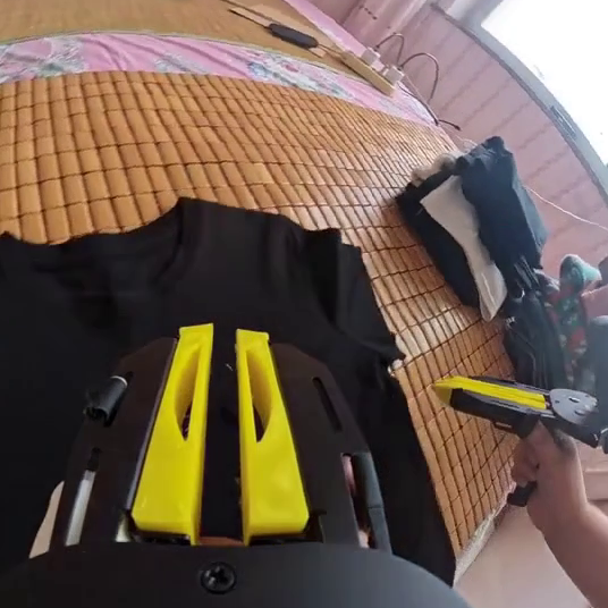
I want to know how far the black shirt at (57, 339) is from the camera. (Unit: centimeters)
Approximately 19.4 centimeters.
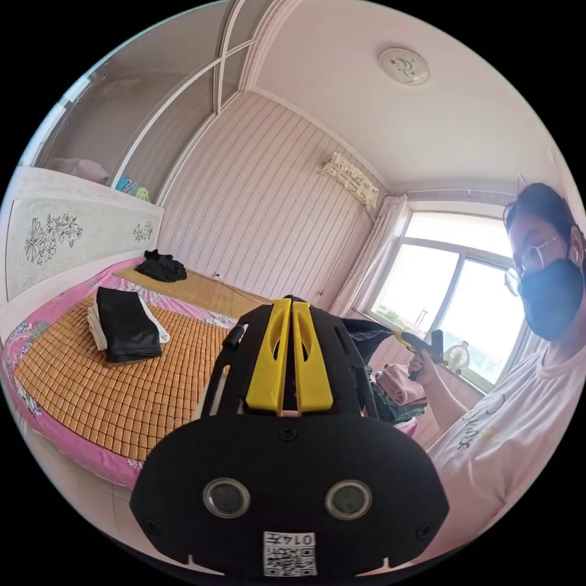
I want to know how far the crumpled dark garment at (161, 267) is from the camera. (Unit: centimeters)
Approximately 117.4 centimeters.
